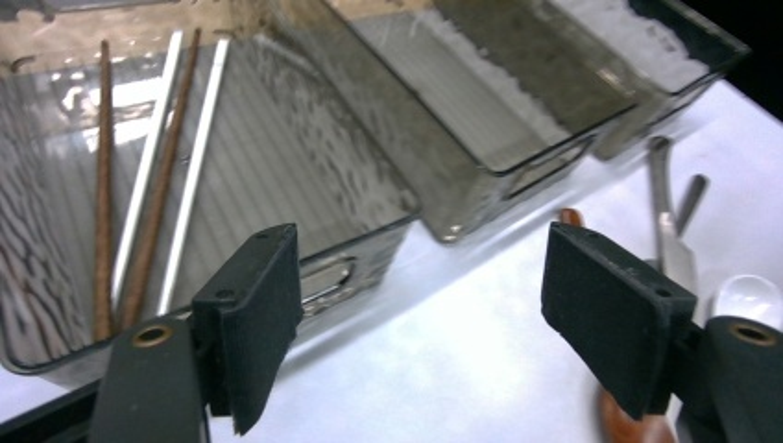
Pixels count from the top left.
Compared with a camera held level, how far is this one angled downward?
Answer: Approx. 55 degrees
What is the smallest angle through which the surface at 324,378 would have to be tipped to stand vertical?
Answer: Approx. 90 degrees
